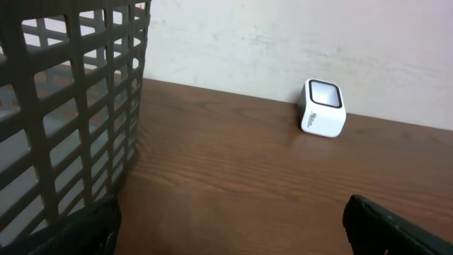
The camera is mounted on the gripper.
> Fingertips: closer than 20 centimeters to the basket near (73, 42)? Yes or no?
Yes.
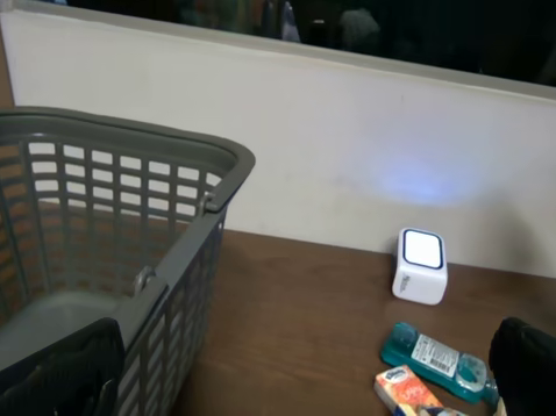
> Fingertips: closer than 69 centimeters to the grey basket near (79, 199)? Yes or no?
Yes.
